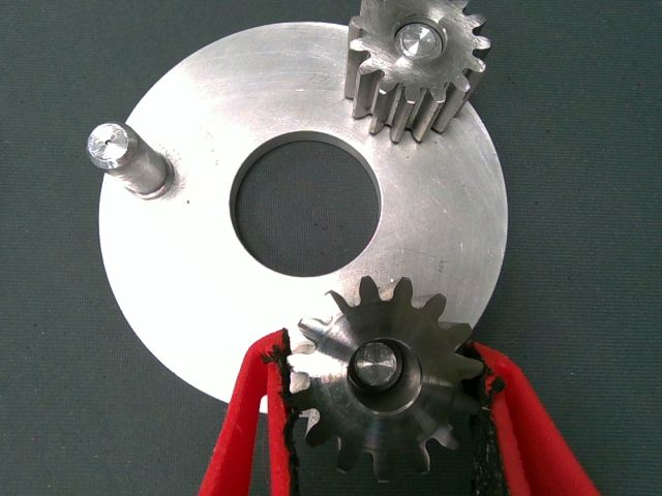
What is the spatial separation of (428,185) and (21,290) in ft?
0.449

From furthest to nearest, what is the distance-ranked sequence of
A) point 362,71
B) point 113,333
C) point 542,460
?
point 113,333
point 362,71
point 542,460

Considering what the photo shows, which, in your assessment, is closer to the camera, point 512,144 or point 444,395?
point 444,395

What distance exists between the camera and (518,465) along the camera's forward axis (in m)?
0.067

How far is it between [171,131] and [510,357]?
5.22 inches

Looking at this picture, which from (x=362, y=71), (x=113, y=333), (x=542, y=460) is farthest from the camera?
(x=113, y=333)

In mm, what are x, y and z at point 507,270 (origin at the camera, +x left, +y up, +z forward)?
(-57, -6, 135)

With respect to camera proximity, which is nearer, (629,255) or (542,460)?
(542,460)

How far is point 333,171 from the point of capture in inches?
5.41

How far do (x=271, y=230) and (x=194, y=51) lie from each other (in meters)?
0.073

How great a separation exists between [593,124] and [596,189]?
0.080 feet

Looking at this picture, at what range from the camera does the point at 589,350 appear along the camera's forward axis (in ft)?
0.432

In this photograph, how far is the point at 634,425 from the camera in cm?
12.9

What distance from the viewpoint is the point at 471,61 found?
4.30 inches

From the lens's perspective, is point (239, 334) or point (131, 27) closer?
point (239, 334)

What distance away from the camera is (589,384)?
130 mm

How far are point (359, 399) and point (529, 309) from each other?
0.080m

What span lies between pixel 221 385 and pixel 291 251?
4.7 cm

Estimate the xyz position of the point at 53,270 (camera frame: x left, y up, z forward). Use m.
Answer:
(0.093, -0.006, 0.131)

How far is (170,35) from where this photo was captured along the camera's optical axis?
5.67 inches

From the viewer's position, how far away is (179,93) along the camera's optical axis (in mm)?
132

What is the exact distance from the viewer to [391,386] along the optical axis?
0.284 ft

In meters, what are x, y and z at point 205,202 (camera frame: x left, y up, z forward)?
(0.042, 0.016, 0.128)
